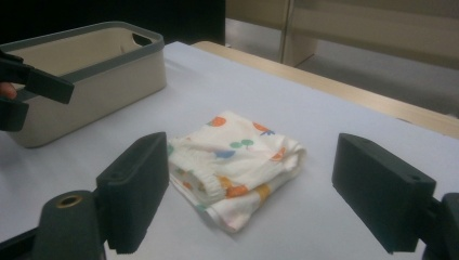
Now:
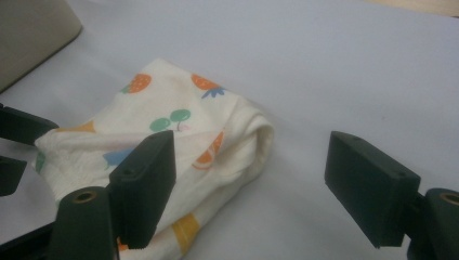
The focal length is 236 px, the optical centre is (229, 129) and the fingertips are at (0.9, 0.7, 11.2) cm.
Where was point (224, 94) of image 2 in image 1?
[275, 134]
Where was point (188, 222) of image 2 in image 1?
[265, 188]
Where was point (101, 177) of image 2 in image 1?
[213, 162]
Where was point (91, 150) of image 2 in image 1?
[200, 150]
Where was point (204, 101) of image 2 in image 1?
[261, 137]
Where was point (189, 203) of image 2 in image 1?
[270, 175]
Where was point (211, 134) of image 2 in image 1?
[272, 151]
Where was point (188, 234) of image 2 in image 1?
[265, 194]
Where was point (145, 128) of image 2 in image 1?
[227, 145]
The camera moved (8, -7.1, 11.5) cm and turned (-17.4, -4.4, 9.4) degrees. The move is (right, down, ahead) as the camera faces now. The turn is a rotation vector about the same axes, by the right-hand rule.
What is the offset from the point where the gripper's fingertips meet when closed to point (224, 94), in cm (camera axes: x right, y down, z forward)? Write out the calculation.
In image 1: (275, 134)
Lens distortion: small
With the camera's turn undone = (275, 134) rotated by (17.4, 4.4, -9.4) degrees = (291, 50)
Disparity in x = 291 - 224 = 67 px
Pixels from centre = 291 - 229 = 62 px
Depth = (focal length * move right - pixels from centre * move ahead) / disparity = (236 * 8 - 62 * 11.5) / 67 = (1888 - 713) / 67 = 1175 / 67 = 17.5 cm
Right of the camera = (x - centre x) * depth / focal length = (224 - 229) * 17.5 / 236 = -0.4 cm
Down from the camera = (y - centre y) * depth / focal length = (94 - 129) * 17.5 / 236 = -2.6 cm
Offset = (right, down, depth) - fingertips = (-0.4, -2.6, 17.5) - (0.9, 0.7, 11.2) = (-1.3, -3.3, 6.3) cm
Between the fingers? no
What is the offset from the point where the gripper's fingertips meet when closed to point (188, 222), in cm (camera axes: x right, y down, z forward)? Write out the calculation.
In image 1: (265, 188)
Lens distortion: small
With the camera's turn undone = (265, 188) rotated by (17.4, 4.4, -9.4) degrees = (286, 108)
Disparity in y = 108 - 222 = -114 px
Pixels from centre = 108 - 129 = -21 px
Depth = (focal length * move down - pixels from centre * move ahead) / disparity = (236 * (-7.1) - (-21) * 11.5) / (-114) = (-1675.6 - (-241.5)) / (-114) = -1434.1 / (-114) = 12.6 cm
Right of the camera = (x - centre x) * depth / focal length = (188 - 229) * 12.6 / 236 = -2.2 cm
Down from the camera = (y - centre y) * depth / focal length = (222 - 129) * 12.6 / 236 = 5.0 cm
Offset = (right, down, depth) - fingertips = (-2.2, 5.0, 12.6) - (0.9, 0.7, 11.2) = (-3.1, 4.3, 1.4) cm
Between the fingers? no
